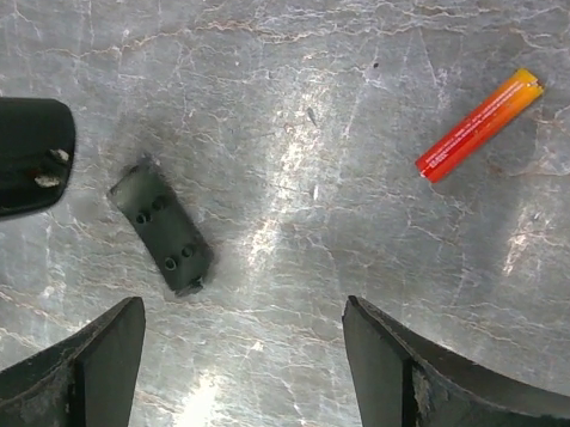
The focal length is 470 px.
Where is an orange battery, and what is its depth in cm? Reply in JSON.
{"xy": [515, 95], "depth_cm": 14.3}
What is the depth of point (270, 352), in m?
0.211
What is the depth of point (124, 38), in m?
0.203
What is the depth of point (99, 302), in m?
0.246
